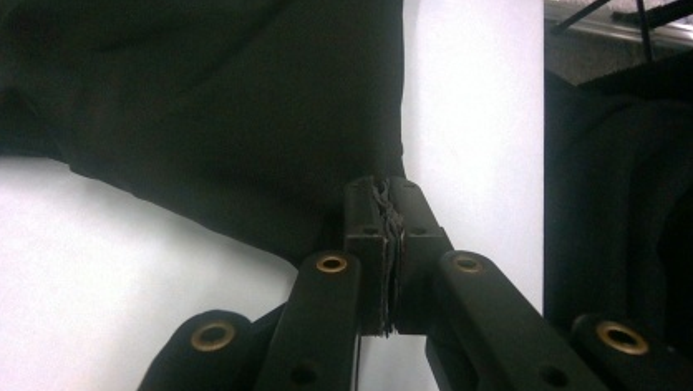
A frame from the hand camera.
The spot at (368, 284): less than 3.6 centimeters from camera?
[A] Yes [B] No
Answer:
B
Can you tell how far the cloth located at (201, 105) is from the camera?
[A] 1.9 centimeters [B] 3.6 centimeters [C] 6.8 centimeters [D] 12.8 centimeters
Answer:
D
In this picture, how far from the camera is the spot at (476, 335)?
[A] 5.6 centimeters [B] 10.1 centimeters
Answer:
A
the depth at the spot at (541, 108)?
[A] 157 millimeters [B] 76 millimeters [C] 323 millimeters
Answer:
A
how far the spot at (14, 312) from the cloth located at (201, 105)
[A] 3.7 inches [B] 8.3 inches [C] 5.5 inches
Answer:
A
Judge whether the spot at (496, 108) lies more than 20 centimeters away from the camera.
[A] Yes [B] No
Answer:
B
